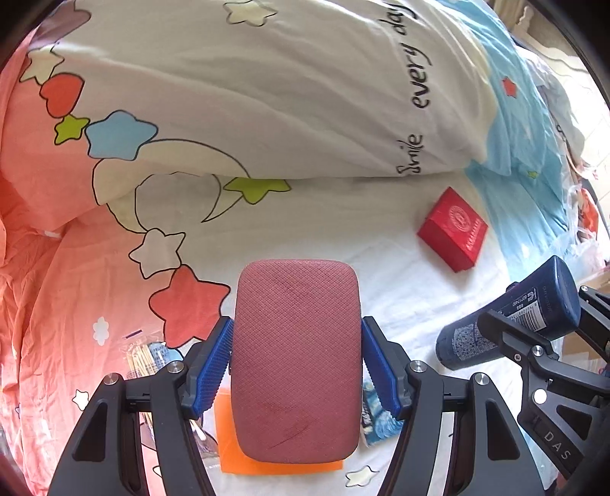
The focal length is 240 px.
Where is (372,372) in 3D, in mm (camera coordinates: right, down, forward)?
(33, 49, 90)

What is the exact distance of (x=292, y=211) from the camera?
0.23 meters

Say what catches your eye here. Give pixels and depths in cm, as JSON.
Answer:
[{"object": "dark red bumpy case", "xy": [297, 359], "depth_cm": 9.7}, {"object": "orange box", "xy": [230, 455], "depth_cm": 13.0}]

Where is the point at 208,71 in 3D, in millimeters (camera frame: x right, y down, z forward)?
(-60, -131, 115)

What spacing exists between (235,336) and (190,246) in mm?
142

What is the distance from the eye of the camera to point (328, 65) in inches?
4.92

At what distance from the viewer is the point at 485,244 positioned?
0.761ft

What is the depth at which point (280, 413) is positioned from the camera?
90 mm

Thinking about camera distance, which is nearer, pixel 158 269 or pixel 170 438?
pixel 170 438

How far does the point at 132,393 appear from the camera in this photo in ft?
0.20

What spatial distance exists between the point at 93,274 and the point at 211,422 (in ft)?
0.67

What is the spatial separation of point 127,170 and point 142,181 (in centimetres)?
3.0

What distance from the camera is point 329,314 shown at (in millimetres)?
104

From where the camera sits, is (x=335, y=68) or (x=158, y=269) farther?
(x=158, y=269)

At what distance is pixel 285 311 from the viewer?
4.12 inches

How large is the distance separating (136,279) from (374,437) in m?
0.26

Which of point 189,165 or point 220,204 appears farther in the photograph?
point 220,204

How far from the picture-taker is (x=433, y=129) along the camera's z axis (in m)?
0.17
